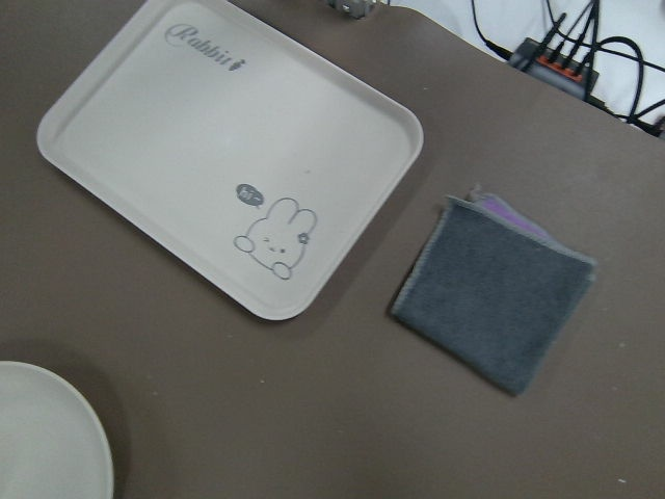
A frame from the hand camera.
<question>Does the spot at x=259, y=120 fall at a range of less than 100 cm from the camera? Write 1 for yes and 0 for no.</question>
<answer>1</answer>
<question>Less than 70 cm between the lens and the spot at x=506, y=92? Write 1 for yes and 0 for no.</question>
<answer>1</answer>
<question>From this vantage point, how far off is the spot at x=261, y=54 in cm? Tell me briefly.</question>
<answer>Seen from the camera, the spot at x=261, y=54 lies at a depth of 45.9 cm.</answer>
<question>What is the distance between the camera and the spot at x=301, y=333 in cm? Tell me briefly.</question>
<answer>The spot at x=301, y=333 lies at roughly 39.7 cm from the camera.</answer>
<question>How far is the spot at x=195, y=362 from me, looking through this camera in cm? Tell me briefly.</question>
<answer>The spot at x=195, y=362 appears at a camera distance of 39.7 cm.</answer>
